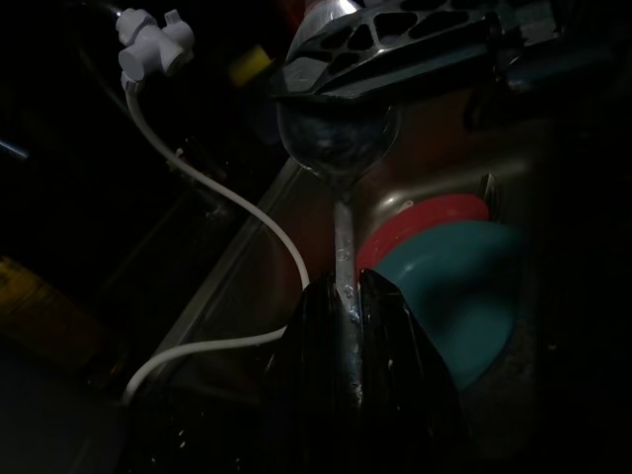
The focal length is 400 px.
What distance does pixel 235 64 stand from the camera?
2.187 feet

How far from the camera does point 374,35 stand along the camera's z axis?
4.31 inches

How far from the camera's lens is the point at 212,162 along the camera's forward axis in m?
0.533

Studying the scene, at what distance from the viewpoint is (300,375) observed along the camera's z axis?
0.238 feet

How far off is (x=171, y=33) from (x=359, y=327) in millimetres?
365

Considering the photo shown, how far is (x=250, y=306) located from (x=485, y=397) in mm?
353

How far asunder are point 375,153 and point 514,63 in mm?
40

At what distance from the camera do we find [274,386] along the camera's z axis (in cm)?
7.2

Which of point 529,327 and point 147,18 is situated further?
point 147,18

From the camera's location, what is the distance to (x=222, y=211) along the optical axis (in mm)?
593

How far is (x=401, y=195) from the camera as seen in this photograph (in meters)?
0.719

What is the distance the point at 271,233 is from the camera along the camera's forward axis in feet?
1.867

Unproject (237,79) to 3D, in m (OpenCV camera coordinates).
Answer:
(-0.137, -0.271, 0.664)

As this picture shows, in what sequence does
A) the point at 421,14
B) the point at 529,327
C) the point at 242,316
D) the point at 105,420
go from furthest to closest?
the point at 242,316, the point at 105,420, the point at 529,327, the point at 421,14

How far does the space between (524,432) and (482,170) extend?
20.97 inches

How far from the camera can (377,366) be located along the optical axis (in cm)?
7.6

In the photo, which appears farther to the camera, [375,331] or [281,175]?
[281,175]

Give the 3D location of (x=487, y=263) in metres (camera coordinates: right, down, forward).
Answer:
(0.171, 0.024, 0.398)

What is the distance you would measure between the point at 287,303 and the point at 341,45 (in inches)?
18.48

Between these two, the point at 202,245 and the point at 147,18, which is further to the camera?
the point at 202,245

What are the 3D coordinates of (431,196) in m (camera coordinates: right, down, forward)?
(0.196, -0.076, 0.685)

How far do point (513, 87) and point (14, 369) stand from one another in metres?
0.349

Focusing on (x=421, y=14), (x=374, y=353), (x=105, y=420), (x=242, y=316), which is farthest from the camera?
(x=242, y=316)
